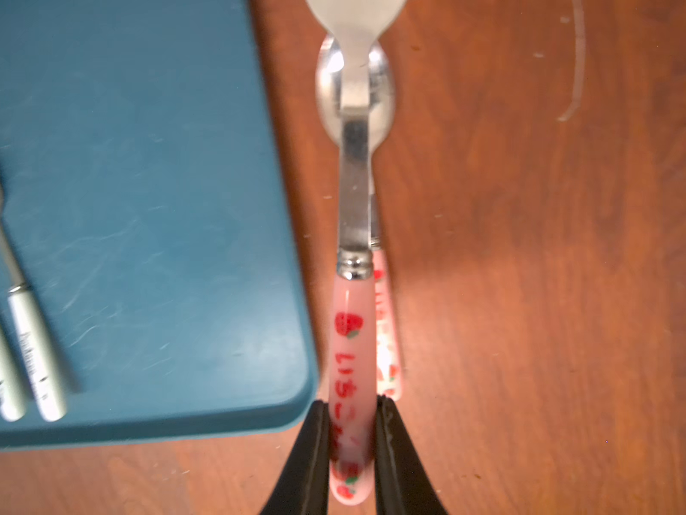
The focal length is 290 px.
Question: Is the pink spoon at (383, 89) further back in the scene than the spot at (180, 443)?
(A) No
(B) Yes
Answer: (A) No

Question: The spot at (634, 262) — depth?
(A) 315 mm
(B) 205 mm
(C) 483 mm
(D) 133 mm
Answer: (D) 133 mm

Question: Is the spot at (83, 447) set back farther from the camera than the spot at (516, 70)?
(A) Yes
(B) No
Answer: (A) Yes

